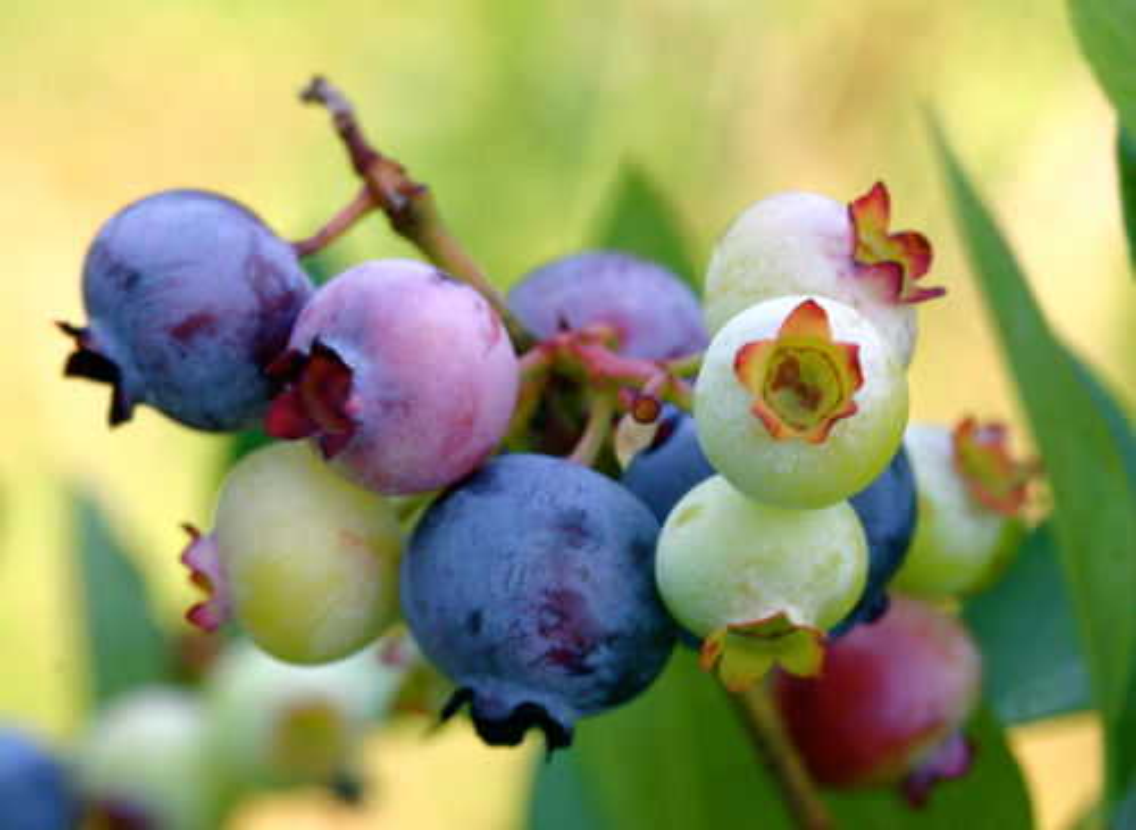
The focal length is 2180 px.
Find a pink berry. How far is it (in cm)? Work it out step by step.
Position in the image: (398, 376)
Edges: (273, 364), (514, 389)
Size in the image = √((514 − 273)² + (389 − 364)²) = 242 px
Actual size ≈ 1.3 cm
Depth = focal length × actual size ÷ size in the image = 2180 × 1.3 ÷ 242 = 11.7 cm
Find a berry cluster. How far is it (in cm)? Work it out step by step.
Position in the image: (571, 458)
Edges: (73, 355), (1014, 546)
Size in the image = √((1014 − 73)² + (546 − 355)²) = 960 px
Actual size ≈ 5.3 cm
Depth = focal length × actual size ÷ size in the image = 2180 × 5.3 ÷ 960 = 12.0 cm
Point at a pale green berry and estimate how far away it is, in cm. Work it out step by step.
Position in the image: (821, 262)
Edges: (714, 251), (941, 289)
Size in the image = √((941 − 714)² + (289 − 251)²) = 230 px
Actual size ≈ 1.3 cm
Depth = focal length × actual size ÷ size in the image = 2180 × 1.3 ÷ 230 = 12.3 cm
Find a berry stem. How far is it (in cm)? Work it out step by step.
Position in the image: (410, 205)
Edges: (310, 85), (528, 346)
Size in the image = √((528 − 310)² + (346 − 85)²) = 340 px
Actual size ≈ 2.0 cm
Depth = focal length × actual size ÷ size in the image = 2180 × 2.0 ÷ 340 = 12.8 cm
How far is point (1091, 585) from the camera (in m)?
0.14
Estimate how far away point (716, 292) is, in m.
0.12
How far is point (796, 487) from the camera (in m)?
0.11
